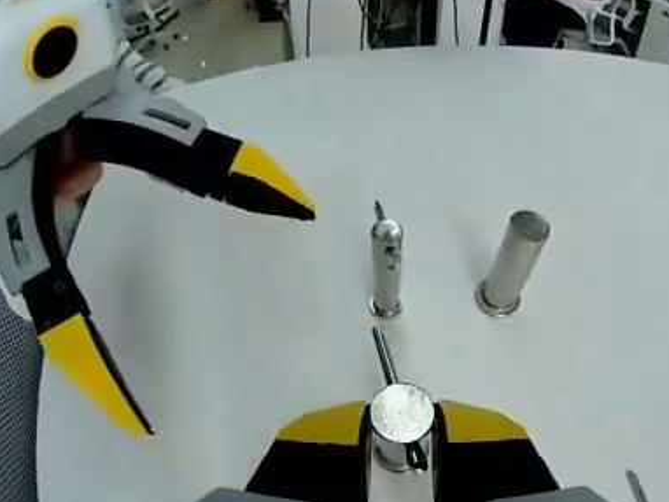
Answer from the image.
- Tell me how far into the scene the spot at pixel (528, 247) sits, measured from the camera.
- about 14.7cm
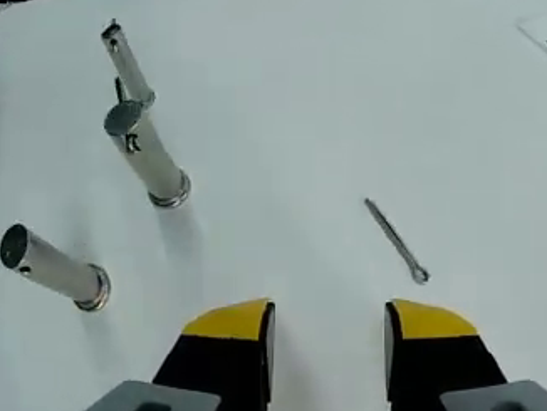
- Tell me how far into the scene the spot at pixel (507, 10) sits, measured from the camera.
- about 25.1cm
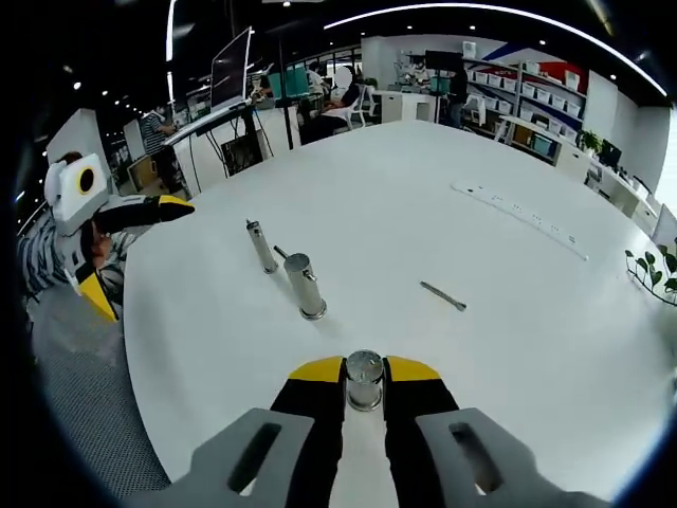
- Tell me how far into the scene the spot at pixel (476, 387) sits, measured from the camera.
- about 13.9cm
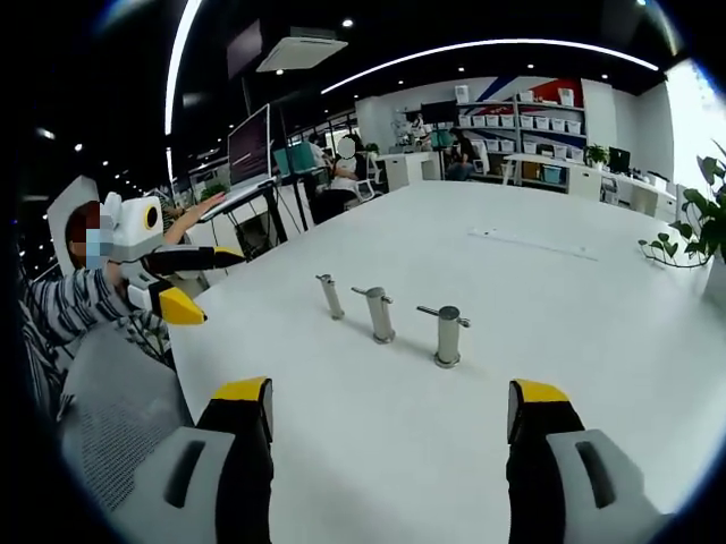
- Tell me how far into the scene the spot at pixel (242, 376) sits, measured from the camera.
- about 24.1cm
